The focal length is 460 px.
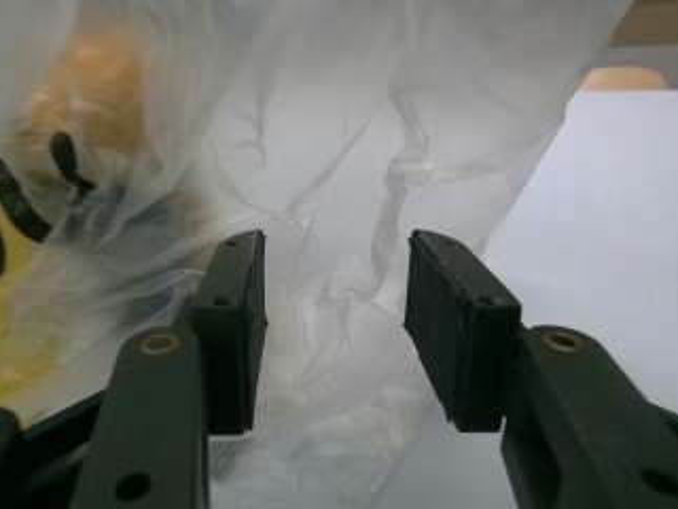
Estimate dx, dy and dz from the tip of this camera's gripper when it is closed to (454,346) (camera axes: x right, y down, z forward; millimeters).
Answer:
(19, 10, -30)

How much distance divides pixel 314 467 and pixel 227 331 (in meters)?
0.106

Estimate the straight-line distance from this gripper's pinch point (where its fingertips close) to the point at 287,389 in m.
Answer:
0.083

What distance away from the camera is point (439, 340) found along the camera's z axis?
91 mm

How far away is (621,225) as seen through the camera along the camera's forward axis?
0.236m

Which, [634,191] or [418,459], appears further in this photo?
[634,191]

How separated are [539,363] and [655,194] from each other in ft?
0.762

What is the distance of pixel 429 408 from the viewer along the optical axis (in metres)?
0.174

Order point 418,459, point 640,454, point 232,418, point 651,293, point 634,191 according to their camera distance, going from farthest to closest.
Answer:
point 634,191
point 651,293
point 418,459
point 232,418
point 640,454

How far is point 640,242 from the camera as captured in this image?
22.5 centimetres

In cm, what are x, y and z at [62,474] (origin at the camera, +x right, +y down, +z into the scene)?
(-3.6, 2.9, 5.8)

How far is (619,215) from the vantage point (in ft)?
0.795

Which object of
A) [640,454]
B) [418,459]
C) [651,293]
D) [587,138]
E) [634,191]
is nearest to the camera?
[640,454]

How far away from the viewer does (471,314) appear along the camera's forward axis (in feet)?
0.259

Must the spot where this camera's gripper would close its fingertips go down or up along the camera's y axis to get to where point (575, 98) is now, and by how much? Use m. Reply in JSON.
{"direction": "up", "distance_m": 0.119}

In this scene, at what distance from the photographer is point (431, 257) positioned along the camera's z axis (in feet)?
0.319

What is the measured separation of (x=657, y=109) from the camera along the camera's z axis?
0.316 metres

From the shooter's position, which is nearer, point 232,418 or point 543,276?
point 232,418

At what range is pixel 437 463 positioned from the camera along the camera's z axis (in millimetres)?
158

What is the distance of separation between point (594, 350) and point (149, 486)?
65 mm

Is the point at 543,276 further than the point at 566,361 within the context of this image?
Yes

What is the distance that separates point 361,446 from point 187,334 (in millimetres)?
112

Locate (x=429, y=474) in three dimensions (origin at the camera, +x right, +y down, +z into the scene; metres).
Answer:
(0.030, 0.073, 0.156)

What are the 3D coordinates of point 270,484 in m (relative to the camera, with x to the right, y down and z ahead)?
(-0.024, 0.080, 0.158)

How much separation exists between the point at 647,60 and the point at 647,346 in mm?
1517

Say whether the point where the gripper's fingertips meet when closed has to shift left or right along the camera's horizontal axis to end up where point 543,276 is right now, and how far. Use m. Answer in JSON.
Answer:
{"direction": "right", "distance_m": 0.091}

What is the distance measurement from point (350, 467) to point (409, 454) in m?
0.021
